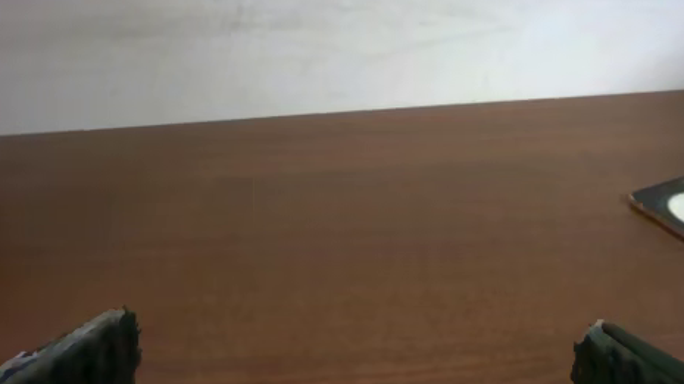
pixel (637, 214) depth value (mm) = 379
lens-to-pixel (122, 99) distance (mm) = 628
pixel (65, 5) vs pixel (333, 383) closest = pixel (333, 383)
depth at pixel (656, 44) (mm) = 548
